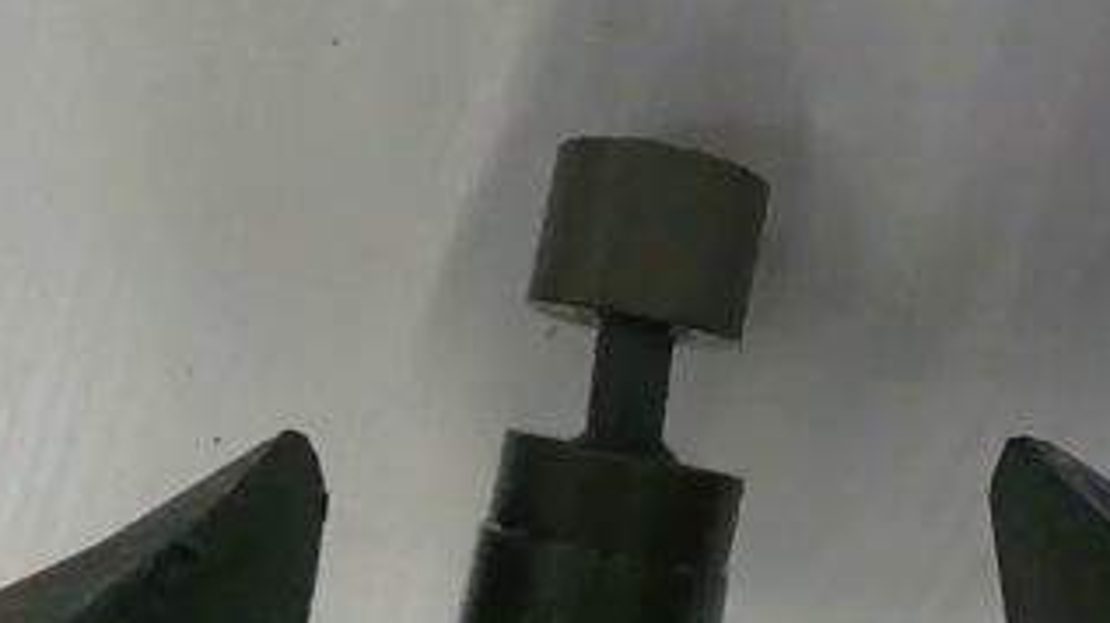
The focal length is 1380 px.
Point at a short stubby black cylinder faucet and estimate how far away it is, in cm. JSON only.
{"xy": [600, 575], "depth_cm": 14.1}
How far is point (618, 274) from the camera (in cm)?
14.2
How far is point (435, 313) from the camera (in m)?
0.173
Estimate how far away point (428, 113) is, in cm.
16.3
